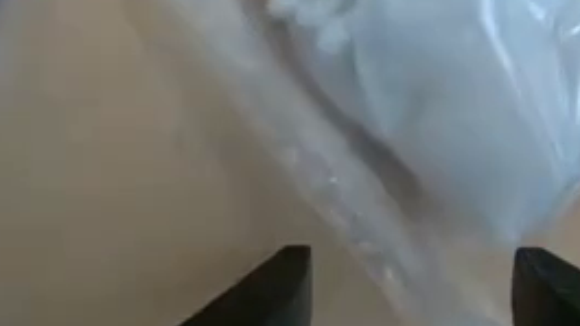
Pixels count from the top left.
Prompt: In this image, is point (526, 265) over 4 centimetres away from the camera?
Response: yes

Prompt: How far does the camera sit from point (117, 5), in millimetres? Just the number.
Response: 101

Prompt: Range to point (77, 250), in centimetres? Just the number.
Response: 10.3

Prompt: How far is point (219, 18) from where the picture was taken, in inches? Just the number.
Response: 4.1

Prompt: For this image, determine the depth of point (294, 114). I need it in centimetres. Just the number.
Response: 10.9

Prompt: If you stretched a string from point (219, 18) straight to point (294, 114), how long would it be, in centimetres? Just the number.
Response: 1.8

